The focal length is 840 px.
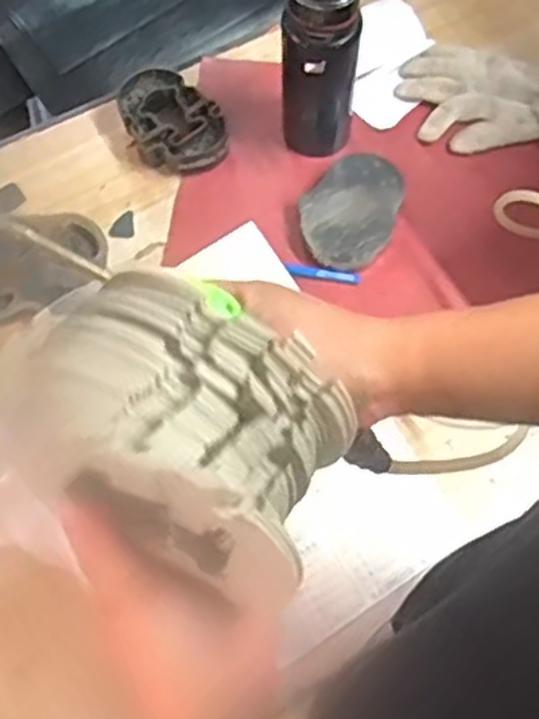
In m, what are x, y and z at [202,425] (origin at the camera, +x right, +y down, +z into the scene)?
(-0.027, 0.026, 0.349)

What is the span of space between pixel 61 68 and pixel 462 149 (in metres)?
0.558

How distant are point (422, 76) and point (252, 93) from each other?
0.193 m

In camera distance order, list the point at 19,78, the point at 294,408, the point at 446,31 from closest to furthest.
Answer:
the point at 294,408
the point at 446,31
the point at 19,78

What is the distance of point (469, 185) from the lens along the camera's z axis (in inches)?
33.51

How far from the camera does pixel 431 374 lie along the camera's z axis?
39.5cm

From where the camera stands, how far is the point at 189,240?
0.860 metres

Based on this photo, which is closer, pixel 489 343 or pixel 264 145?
pixel 489 343

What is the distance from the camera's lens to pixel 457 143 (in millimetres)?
869

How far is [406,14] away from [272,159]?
0.235 metres

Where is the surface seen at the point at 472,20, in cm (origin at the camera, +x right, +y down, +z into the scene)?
(24.4, -40.5, 95.1)

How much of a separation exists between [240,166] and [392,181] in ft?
0.528

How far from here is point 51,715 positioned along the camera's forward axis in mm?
708

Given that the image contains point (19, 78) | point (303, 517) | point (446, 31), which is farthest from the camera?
point (19, 78)

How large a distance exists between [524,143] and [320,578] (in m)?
0.497

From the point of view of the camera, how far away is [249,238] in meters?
0.824

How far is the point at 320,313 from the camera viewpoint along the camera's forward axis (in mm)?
399

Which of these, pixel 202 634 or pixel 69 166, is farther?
pixel 69 166

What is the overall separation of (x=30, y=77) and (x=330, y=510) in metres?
0.716

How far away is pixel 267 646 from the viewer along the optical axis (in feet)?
1.273

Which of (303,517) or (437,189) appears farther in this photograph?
(437,189)

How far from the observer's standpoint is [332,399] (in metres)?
0.376

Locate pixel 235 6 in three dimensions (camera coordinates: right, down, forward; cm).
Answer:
(-4.8, -49.5, 111.8)
